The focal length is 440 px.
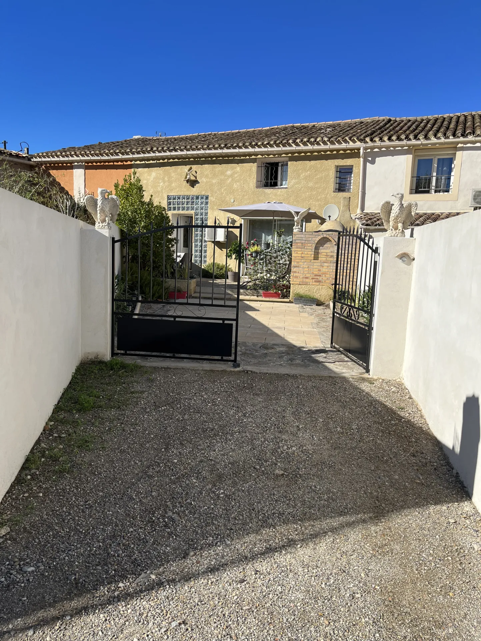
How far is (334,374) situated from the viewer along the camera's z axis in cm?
629

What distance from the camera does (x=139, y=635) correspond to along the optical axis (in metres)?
2.10

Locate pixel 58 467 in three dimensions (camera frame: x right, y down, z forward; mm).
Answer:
(-1457, 1176, 3539)

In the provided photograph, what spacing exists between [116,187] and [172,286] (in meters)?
3.97

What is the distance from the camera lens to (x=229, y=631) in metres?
2.15

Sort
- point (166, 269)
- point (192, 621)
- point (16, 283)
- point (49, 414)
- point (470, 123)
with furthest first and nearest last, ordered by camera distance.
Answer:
point (470, 123), point (166, 269), point (49, 414), point (16, 283), point (192, 621)

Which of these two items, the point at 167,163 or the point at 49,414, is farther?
the point at 167,163

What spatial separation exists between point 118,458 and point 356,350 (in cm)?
416

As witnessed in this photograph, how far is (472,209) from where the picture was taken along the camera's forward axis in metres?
14.3

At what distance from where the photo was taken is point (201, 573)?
2525 mm

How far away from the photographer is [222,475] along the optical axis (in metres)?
3.61

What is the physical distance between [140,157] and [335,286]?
13.8 metres

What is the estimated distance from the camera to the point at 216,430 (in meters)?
4.45

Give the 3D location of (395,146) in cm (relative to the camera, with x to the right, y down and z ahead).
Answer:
(530, -597, 1518)

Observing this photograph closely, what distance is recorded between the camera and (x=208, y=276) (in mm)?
17266

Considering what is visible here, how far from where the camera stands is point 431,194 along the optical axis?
15.6 meters

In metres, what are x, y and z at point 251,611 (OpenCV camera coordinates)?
(0.05, 1.49, 2.28)

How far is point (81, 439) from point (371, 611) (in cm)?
278

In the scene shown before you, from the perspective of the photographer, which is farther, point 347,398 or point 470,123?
point 470,123

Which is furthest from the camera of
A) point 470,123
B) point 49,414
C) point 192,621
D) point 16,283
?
point 470,123

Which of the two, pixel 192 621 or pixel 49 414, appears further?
pixel 49 414

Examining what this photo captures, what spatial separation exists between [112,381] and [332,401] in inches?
107

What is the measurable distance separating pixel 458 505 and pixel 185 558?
2.08 meters
